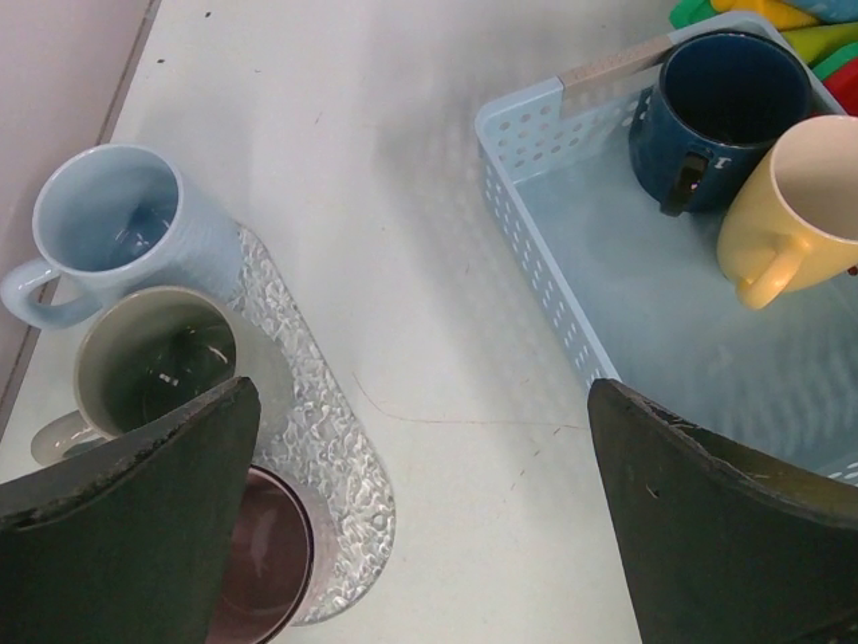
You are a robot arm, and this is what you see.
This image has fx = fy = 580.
The forward distance from the fingertips along the gripper's pointing direction to the cream mug at 831,197 is 19.4 cm.
Moving straight along its axis, the tool tip reaches the level of the dark blue mug at 725,101 after 29.0 cm.
For the fingertips to be even with the tray at 839,379, the arm must advance 13.1 cm.
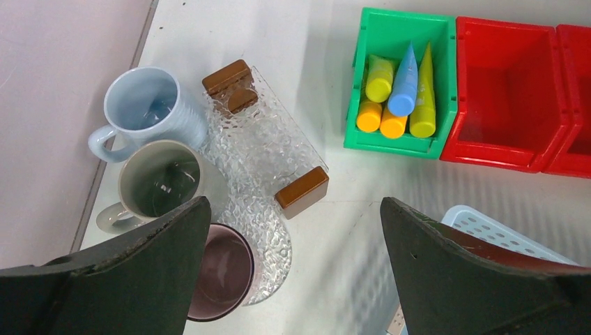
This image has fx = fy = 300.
The forward distance from the fingertips along the gripper's pointing direction to the pale blue mug at 152,111 is 24.9 cm.
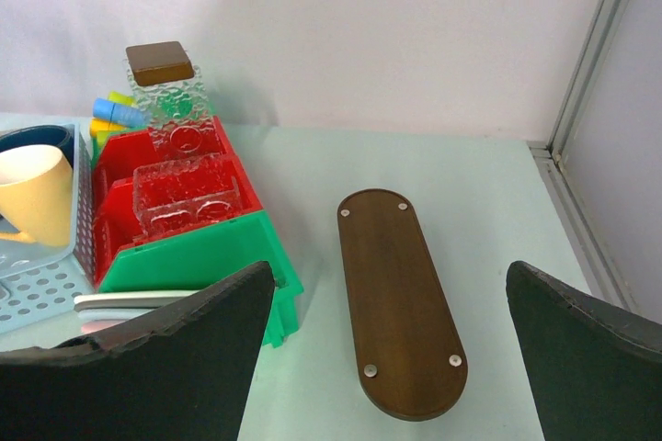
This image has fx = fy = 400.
The forward distance from the fingertips along the gripper's pointing direction to the brown block at 160,63 is 34.1 cm.
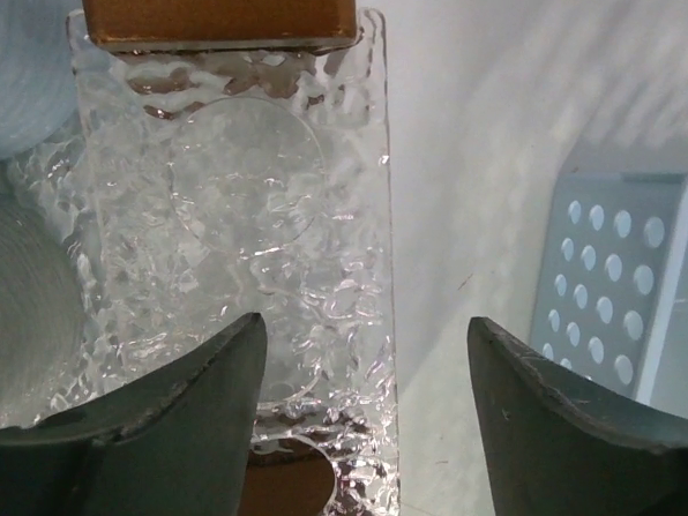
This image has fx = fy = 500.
The forward distance from the fingertips along the gripper's pointing direction to the brown block at 141,19 is 2.8 cm.
